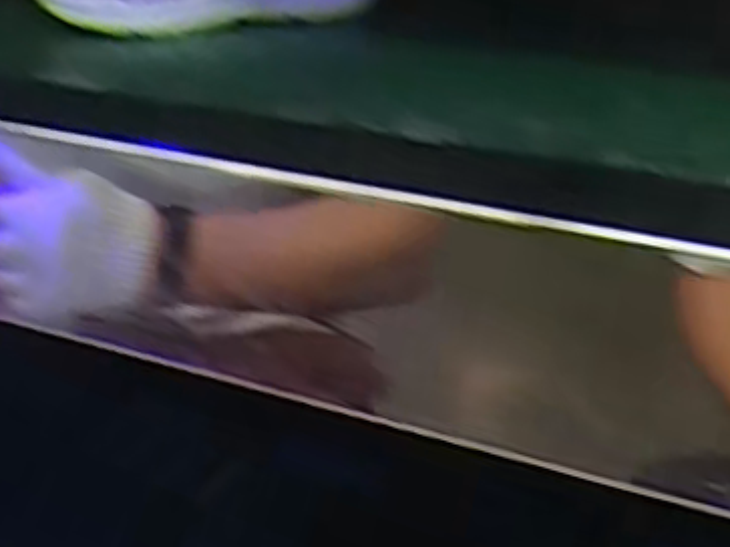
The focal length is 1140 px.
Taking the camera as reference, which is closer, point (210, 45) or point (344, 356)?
point (210, 45)

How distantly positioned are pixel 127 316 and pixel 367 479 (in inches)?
9.34

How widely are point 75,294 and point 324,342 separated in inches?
11.57

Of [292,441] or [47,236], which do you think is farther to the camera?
[292,441]

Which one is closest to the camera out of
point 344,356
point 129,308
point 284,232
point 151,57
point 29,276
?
point 151,57

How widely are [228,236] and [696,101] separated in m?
0.469

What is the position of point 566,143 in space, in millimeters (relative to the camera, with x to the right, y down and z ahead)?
(67, -43, 382)

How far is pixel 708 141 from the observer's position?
1.248 ft

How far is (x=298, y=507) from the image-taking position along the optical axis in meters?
0.864

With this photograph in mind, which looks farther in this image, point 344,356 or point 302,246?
point 344,356

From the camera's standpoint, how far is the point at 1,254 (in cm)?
70.9

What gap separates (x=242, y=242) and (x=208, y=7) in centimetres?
33.4

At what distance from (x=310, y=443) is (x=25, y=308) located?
262 mm

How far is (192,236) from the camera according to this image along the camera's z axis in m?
0.807

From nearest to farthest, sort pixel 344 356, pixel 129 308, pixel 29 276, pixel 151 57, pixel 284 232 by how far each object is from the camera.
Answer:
pixel 151 57 < pixel 29 276 < pixel 129 308 < pixel 284 232 < pixel 344 356

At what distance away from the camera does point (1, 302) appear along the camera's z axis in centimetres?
70.8

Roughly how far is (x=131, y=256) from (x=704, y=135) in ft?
1.584

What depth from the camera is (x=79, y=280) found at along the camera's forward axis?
75.8 centimetres

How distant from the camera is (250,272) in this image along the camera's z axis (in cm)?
85.1

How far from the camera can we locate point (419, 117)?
41.3cm

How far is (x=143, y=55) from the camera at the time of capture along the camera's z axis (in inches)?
19.57

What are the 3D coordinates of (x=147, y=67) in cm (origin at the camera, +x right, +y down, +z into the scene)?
(-9.2, -8.7, 48.6)

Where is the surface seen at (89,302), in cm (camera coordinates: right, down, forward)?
(-18.1, 1.9, 75.0)
